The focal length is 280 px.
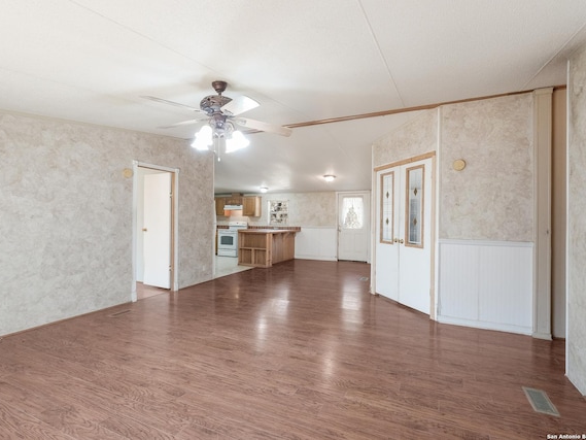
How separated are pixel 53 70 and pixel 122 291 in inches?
115

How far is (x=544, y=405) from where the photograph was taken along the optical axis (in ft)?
5.92

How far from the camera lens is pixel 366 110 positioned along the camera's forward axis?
340 centimetres

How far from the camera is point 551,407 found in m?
1.78

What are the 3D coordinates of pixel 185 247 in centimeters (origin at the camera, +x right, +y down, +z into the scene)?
(-185, 48, 502)

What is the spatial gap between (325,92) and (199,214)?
132 inches

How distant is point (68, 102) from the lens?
10.2 ft

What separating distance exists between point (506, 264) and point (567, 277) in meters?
0.90

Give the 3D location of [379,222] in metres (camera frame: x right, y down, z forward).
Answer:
(1.42, 0.03, 4.54)

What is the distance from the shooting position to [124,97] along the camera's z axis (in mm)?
3014

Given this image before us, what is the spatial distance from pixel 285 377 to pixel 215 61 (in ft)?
8.36

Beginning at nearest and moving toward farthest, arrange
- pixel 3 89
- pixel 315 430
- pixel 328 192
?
pixel 315 430
pixel 3 89
pixel 328 192

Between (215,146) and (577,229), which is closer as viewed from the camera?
(577,229)

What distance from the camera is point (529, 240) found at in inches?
113

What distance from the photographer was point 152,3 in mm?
1643

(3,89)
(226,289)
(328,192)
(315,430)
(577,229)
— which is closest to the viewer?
(315,430)

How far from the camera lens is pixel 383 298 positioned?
14.4 feet

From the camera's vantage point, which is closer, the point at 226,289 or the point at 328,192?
the point at 226,289

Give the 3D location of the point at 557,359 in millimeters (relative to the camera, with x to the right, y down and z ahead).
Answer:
(2354, 1234, 2402)

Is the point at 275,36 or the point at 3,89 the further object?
the point at 3,89

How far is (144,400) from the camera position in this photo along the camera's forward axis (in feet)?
6.50

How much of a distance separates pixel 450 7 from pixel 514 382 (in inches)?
103

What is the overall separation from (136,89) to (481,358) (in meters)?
4.07
